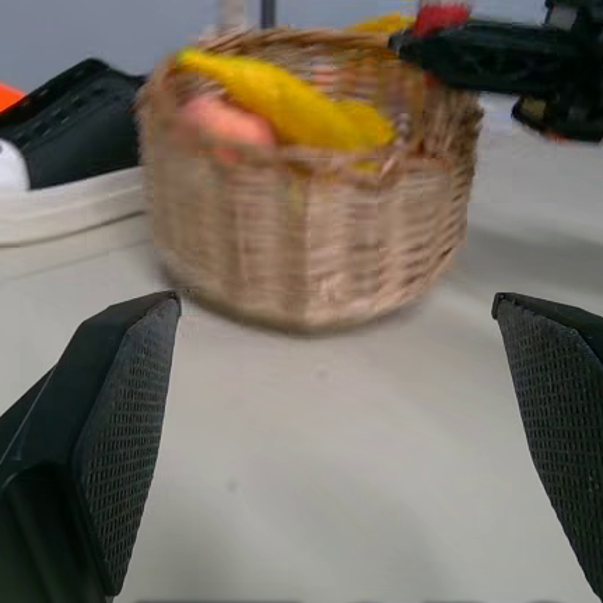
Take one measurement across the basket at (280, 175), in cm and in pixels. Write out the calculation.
Real span: about 17.3 cm
Endpoints: (144, 157), (467, 201)
Span in pixels = sqrt((467 - 144)^2 + (201 - 157)^2) = 326 px
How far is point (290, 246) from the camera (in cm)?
25.8
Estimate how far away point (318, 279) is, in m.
0.264
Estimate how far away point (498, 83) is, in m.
0.246
